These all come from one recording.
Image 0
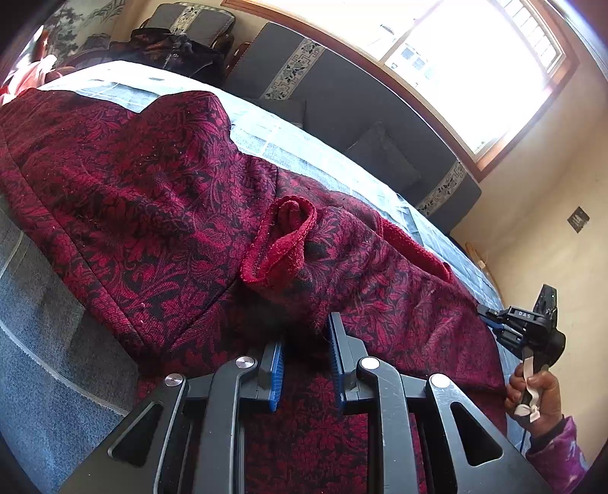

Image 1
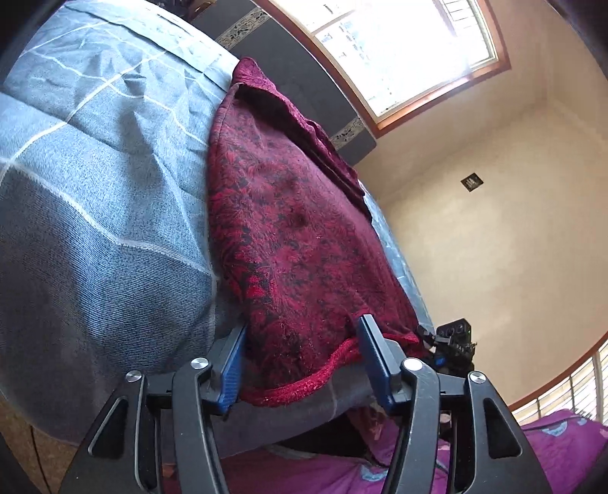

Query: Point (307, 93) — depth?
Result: 46 in
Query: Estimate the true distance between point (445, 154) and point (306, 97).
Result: 61 in
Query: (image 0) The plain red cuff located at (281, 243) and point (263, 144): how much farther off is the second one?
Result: 6 in
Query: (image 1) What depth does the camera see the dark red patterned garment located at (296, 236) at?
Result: 8 in
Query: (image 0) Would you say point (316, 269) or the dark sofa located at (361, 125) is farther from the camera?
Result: the dark sofa located at (361, 125)
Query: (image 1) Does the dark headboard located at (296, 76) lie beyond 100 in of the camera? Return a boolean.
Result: false
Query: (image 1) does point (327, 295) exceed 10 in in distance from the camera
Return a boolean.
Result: false
